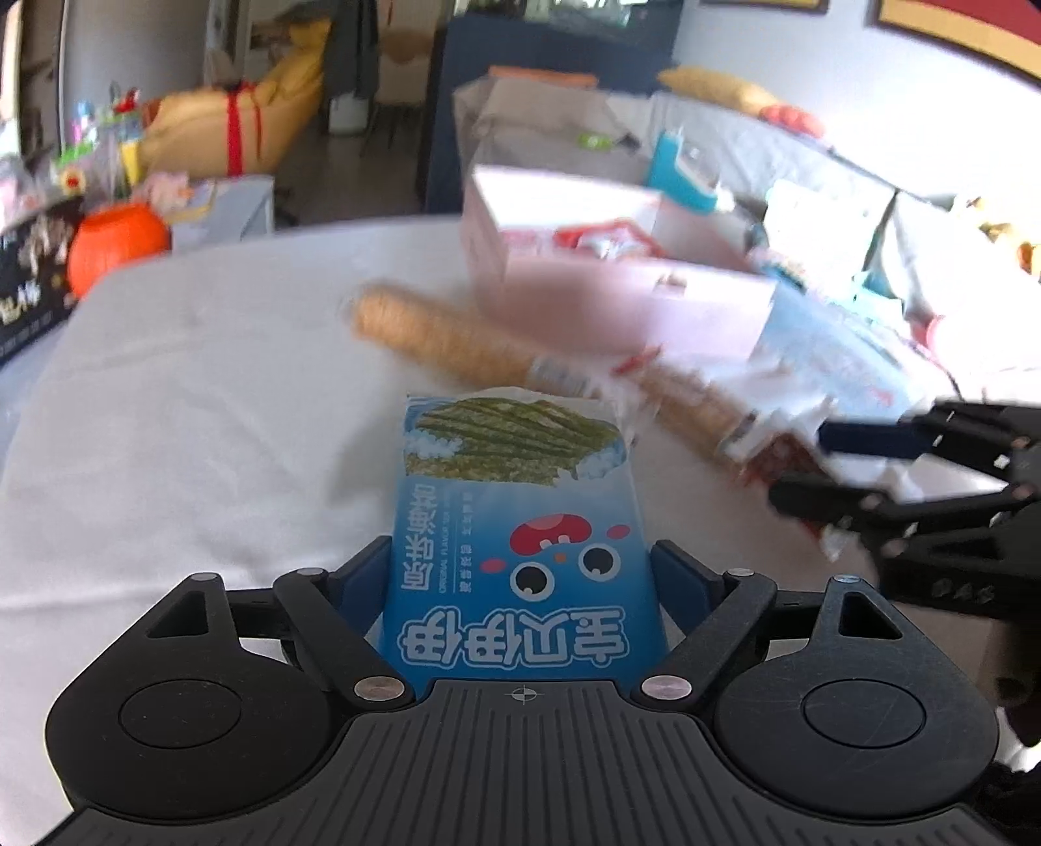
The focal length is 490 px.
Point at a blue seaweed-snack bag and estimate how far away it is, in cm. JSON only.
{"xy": [522, 571], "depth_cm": 13.3}
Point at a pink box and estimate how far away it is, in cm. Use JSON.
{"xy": [580, 304], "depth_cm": 28.4}
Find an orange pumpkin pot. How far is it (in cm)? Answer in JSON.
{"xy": [124, 233], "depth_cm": 40.1}
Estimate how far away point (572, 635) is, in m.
0.12
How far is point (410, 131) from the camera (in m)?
2.85
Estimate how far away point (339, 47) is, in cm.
125.5
